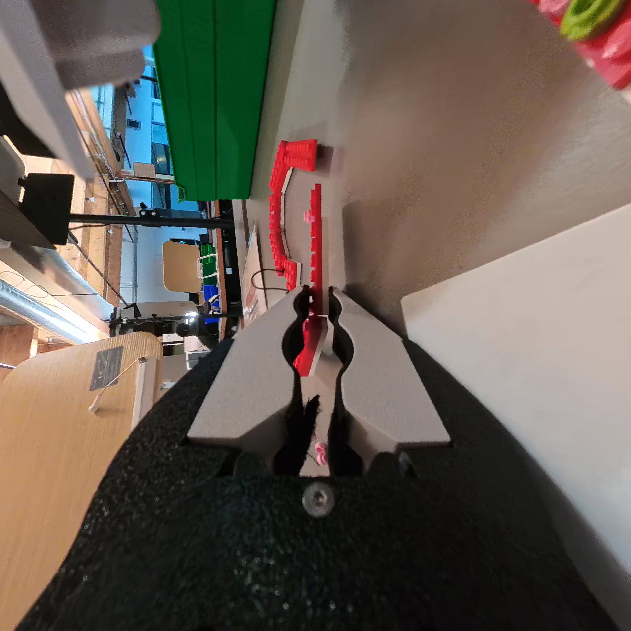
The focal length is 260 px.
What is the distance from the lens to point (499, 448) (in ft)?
0.204

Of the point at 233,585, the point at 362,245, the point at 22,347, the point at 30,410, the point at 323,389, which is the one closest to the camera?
the point at 233,585

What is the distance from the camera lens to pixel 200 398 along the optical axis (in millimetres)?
73

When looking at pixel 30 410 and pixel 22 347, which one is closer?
pixel 30 410

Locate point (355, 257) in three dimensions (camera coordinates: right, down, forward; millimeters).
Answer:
(20, -30, 135)

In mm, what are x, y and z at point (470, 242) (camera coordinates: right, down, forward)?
(45, -21, 76)

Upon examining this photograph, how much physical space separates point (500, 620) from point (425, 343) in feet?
0.219

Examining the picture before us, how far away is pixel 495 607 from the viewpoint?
1.51 inches

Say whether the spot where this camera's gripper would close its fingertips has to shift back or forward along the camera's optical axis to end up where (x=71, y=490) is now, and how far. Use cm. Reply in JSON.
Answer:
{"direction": "forward", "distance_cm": 17.2}

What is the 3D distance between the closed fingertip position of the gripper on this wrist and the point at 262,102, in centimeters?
27.7

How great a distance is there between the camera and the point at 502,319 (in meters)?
0.069

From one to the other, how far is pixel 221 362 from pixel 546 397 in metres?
0.087

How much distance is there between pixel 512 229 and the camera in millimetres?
66

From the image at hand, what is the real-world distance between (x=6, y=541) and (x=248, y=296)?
1.331 ft

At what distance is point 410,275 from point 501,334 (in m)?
0.038

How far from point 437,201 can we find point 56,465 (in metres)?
0.507

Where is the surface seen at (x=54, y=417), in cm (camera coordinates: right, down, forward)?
(-37.2, 14.6, 37.7)

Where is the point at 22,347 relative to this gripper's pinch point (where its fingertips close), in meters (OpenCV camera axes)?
(-3.903, 0.438, 3.374)

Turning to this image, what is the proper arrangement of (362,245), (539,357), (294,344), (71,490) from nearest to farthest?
(539,357)
(294,344)
(362,245)
(71,490)

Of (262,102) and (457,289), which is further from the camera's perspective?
(262,102)

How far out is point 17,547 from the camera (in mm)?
294

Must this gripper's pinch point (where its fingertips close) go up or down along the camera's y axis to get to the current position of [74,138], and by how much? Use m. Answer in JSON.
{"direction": "up", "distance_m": 0.056}

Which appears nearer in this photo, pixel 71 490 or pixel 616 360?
pixel 616 360

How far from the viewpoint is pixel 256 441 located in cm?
6.6

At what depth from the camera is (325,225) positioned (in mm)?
149

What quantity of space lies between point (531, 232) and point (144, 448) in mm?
103

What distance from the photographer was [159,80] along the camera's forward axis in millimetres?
252
